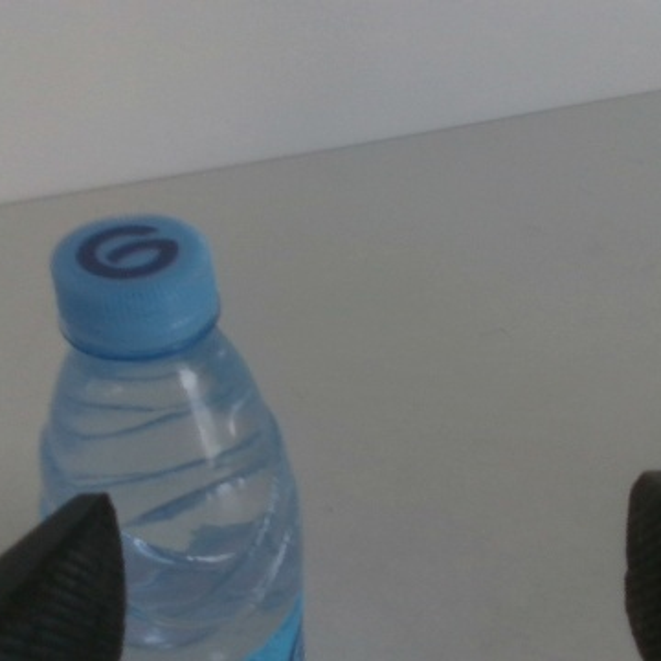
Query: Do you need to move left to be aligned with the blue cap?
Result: Yep
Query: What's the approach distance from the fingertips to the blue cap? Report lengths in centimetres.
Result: About 5.0 cm
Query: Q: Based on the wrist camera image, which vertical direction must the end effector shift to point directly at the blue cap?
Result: Up
